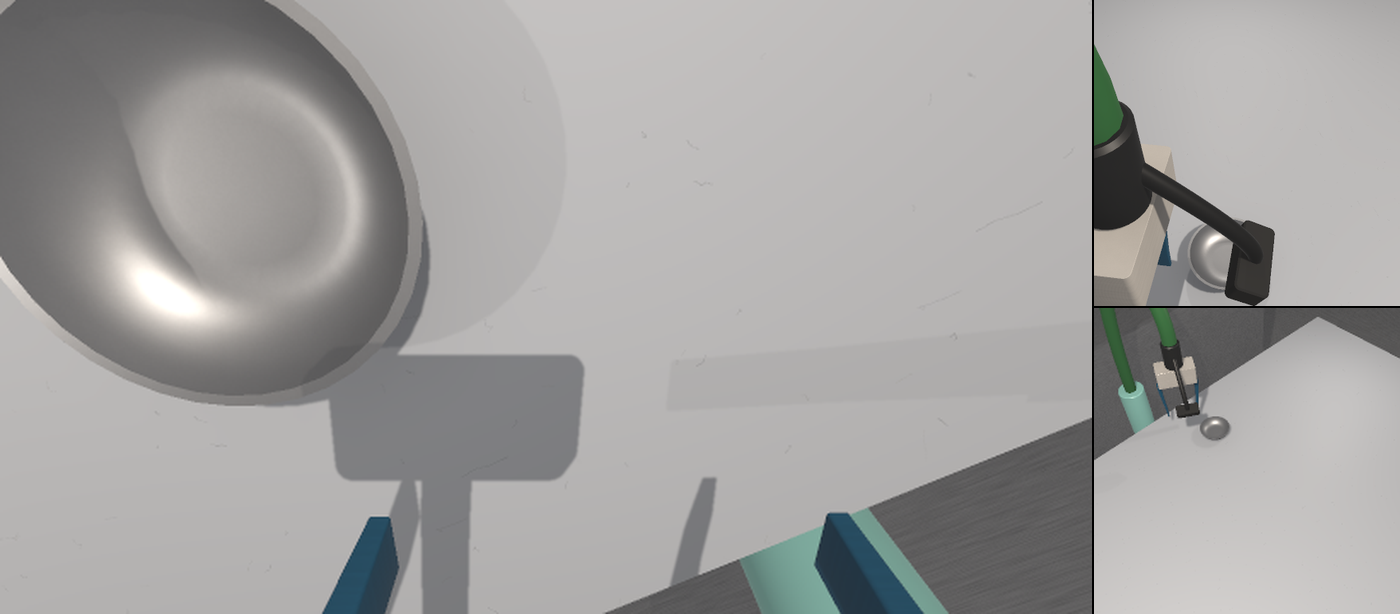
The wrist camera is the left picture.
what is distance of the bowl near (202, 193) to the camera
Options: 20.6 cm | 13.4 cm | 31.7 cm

13.4 cm

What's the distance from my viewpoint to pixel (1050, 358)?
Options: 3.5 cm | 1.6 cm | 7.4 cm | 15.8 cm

15.8 cm

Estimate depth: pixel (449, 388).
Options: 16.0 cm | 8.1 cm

16.0 cm

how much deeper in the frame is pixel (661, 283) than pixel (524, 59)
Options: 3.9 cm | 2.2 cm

2.2 cm

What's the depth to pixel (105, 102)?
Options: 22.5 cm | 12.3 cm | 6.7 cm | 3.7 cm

12.3 cm

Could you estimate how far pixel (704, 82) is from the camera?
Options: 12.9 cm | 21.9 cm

12.9 cm

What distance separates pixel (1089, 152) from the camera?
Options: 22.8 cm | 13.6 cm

13.6 cm

